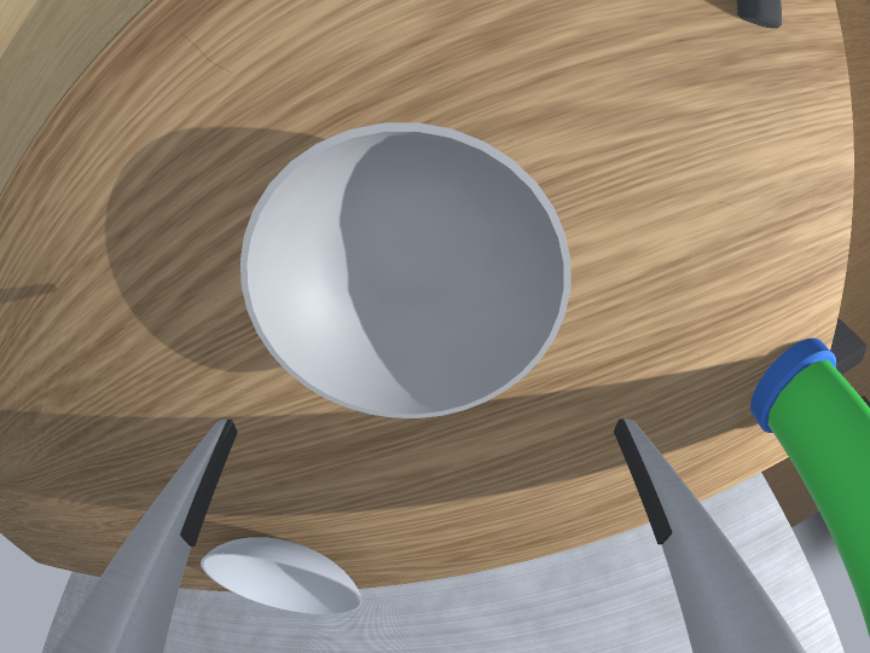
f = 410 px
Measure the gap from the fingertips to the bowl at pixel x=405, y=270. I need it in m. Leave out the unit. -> 0.109
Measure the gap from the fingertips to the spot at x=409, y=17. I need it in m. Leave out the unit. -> 0.155
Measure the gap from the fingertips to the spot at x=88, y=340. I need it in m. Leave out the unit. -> 0.276
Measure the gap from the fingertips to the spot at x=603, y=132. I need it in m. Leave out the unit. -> 0.151
